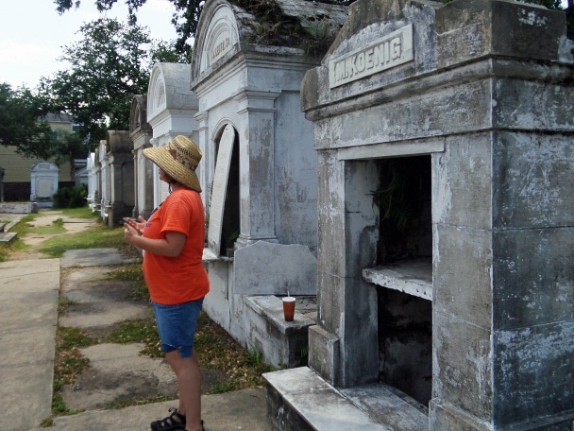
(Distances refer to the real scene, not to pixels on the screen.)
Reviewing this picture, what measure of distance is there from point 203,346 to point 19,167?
154ft

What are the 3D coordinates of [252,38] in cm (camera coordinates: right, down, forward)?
(-30, -154, 480)

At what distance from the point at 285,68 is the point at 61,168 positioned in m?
45.9

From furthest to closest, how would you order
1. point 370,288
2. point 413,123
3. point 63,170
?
1. point 63,170
2. point 370,288
3. point 413,123

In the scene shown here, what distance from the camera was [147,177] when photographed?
11.6 meters

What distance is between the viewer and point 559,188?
207 cm

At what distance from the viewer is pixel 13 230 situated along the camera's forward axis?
1671cm

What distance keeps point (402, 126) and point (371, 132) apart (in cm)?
25

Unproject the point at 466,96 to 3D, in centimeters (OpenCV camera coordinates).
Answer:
(67, -44, 206)

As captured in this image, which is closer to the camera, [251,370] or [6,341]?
[251,370]

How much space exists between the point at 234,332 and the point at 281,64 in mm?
2530

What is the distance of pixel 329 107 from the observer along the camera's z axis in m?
3.01

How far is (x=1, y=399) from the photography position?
13.3ft

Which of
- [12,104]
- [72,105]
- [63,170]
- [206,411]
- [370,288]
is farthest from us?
[63,170]

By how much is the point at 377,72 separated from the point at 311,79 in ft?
2.33

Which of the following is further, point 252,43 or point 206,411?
point 252,43

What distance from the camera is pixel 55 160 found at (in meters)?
44.3

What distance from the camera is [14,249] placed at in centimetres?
1250

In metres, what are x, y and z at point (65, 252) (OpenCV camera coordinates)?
(-4.79, 0.81, 11.95)

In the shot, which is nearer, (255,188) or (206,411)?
(206,411)

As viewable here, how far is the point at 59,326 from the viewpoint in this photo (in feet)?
19.9

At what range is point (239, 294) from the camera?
4.92 metres

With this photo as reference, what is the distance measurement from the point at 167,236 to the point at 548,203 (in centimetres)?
191
